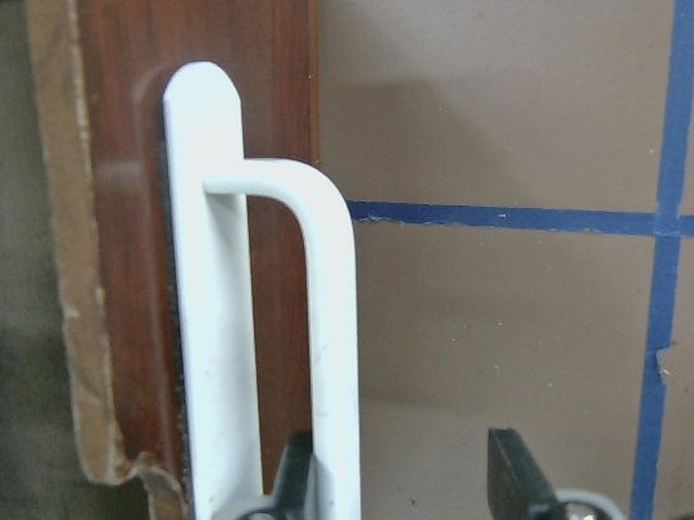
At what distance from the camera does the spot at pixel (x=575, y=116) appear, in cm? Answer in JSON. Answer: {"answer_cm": 25.0}
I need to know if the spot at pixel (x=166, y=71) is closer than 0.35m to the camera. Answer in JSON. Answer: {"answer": true}
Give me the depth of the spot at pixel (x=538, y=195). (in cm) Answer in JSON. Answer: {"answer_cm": 26.1}
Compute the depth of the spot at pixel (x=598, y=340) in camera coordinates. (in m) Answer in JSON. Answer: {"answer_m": 0.263}
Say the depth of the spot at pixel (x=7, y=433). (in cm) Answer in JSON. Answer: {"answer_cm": 23.8}
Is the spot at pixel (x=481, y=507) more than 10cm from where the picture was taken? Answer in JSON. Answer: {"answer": true}
